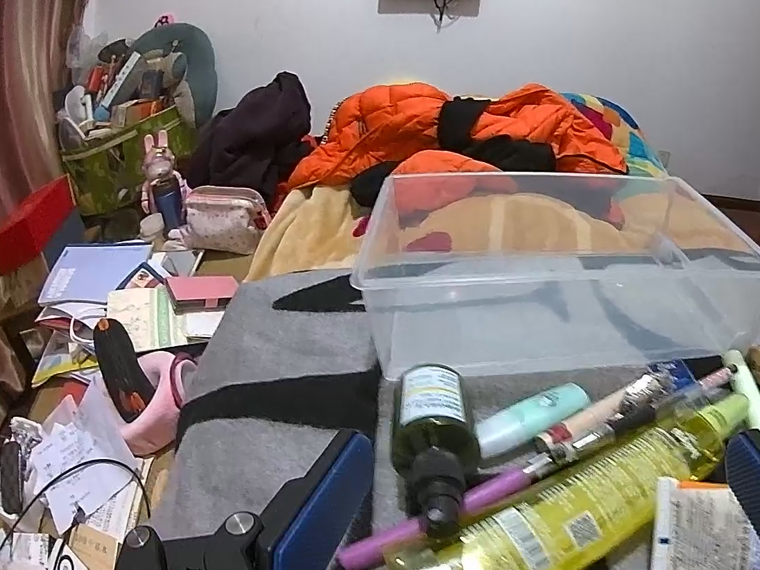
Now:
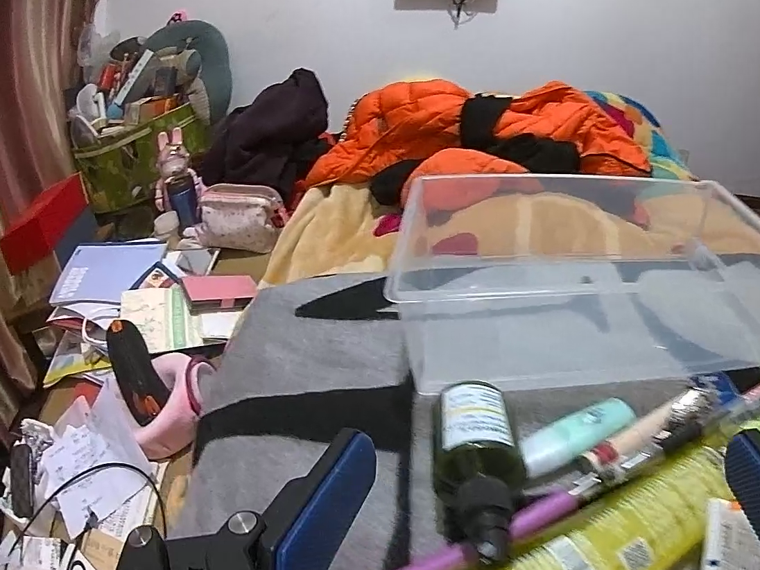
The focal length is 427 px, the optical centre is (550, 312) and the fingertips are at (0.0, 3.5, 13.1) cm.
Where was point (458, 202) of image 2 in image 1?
[432, 201]
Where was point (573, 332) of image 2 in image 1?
[535, 322]
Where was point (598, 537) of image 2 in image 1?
[546, 510]
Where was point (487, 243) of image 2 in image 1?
[461, 241]
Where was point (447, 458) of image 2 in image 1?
[404, 433]
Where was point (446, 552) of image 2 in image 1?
[405, 525]
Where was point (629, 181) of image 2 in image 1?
[601, 179]
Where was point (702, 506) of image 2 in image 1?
[651, 485]
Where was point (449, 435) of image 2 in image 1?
[406, 412]
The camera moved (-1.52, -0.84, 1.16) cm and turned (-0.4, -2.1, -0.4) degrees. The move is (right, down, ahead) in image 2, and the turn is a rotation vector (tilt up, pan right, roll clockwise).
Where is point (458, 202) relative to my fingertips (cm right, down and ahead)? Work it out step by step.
Same point in image 1: (432, 201)
Lens distortion: too large to triangulate
Estimated depth ≈ 32.0 cm
Right of the camera ≈ -7.2 cm
Down from the camera ≈ -8.6 cm
Offset = (right, down, depth) - fingertips = (-7.2, -8.6, 32.0) - (0.0, 3.5, 13.1) = (-7.2, -12.1, 18.9) cm
Between the fingers? no
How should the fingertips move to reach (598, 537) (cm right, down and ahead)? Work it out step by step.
Same point in image 1: (546, 510)
Lens distortion: too large to triangulate
Estimated depth ≈ 14.8 cm
Right of the camera ≈ 1.8 cm
Down from the camera ≈ 8.7 cm
Offset = (right, down, depth) - fingertips = (1.8, 8.7, 14.8) - (0.0, 3.5, 13.1) = (1.8, 5.2, 1.7) cm
Between the fingers? no
